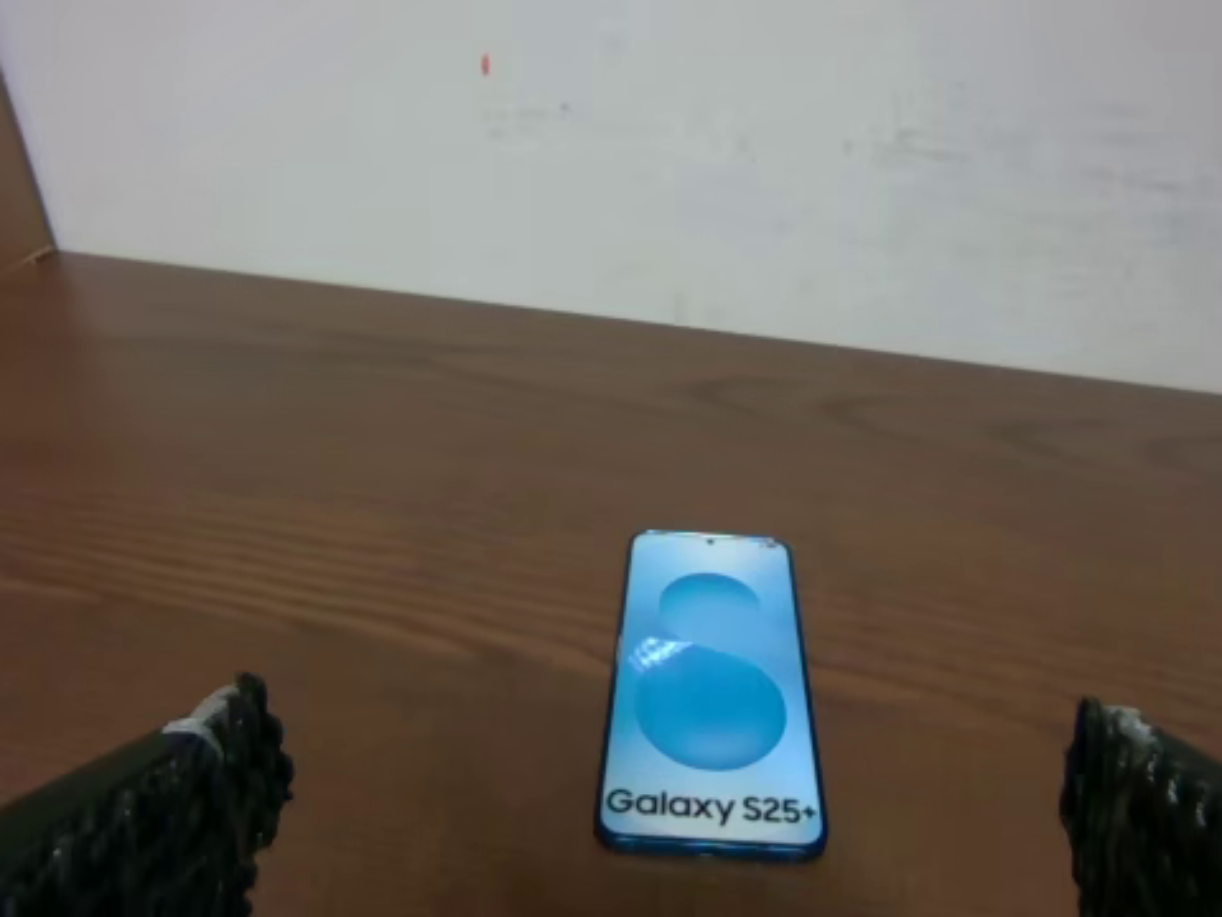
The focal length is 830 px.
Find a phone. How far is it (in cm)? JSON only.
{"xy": [711, 773], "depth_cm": 28.0}
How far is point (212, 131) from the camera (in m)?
0.595
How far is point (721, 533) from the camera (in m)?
0.413
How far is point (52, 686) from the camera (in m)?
0.299
